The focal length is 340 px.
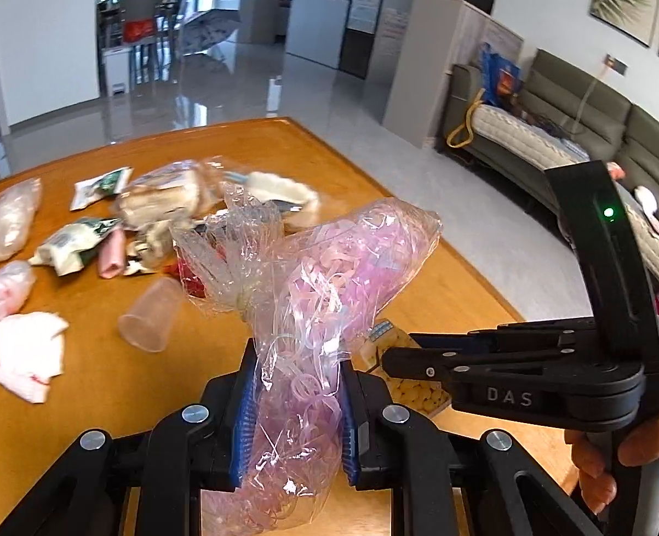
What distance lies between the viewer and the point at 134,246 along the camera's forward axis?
283mm

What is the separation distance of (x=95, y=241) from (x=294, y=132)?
1.408 ft

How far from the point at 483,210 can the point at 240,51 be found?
378.9 cm

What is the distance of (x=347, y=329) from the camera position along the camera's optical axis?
4.13 inches

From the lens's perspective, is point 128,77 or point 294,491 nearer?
point 294,491

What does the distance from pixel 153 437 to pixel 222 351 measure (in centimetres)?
20.0

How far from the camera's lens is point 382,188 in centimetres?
48.8

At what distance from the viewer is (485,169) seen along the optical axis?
1884 millimetres

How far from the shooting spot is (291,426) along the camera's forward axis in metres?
0.091

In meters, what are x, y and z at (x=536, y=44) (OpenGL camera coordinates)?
(1.529, 1.593, -1.694)

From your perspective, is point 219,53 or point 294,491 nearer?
point 294,491

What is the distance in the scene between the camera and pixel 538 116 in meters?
1.547

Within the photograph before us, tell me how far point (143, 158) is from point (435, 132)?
1.788 m

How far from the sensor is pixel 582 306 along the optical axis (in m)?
1.131

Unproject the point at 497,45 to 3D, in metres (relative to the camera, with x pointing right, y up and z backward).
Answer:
(1.126, 1.433, -1.644)

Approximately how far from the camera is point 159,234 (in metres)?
0.293

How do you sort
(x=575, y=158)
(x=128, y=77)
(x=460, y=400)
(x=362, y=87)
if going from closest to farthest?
1. (x=460, y=400)
2. (x=575, y=158)
3. (x=128, y=77)
4. (x=362, y=87)

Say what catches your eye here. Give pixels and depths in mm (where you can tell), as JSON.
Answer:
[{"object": "white crumpled cloth", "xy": [27, 358], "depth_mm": 175}, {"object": "sofa", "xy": [596, 144]}, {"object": "clear plastic cup", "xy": [147, 314]}]
